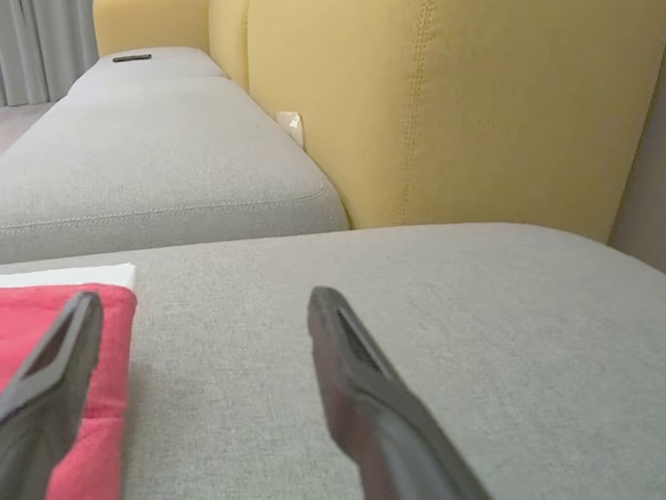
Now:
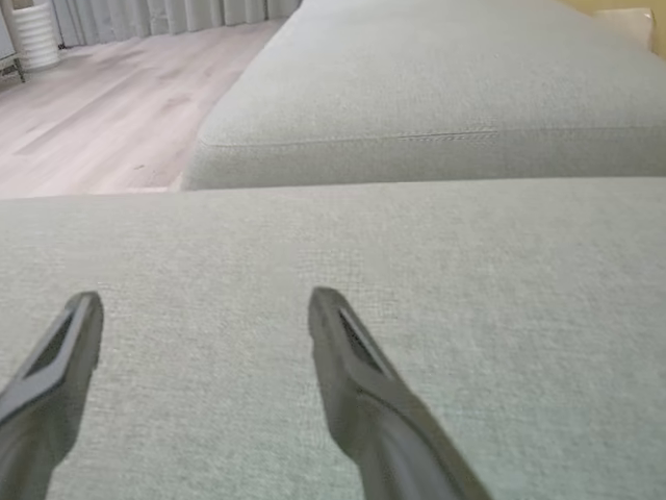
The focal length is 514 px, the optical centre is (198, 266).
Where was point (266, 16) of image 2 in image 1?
[48, 98]
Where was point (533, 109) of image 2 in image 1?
[203, 192]
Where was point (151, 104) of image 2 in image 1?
out of view
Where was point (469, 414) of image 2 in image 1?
hidden
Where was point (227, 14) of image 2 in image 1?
[9, 94]
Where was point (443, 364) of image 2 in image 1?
hidden
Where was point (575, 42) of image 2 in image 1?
[244, 139]
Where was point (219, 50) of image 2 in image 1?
[0, 130]
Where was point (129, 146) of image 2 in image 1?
out of view
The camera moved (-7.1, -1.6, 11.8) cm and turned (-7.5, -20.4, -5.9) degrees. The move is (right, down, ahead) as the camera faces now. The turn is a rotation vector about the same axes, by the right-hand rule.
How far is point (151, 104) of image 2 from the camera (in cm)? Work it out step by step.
In image 1: out of view, so can't triangulate
Depth by eye ≈ 205.3 cm
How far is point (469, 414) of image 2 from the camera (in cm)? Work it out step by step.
In image 1: hidden, so can't triangulate
Depth by eye ≈ 16.6 cm
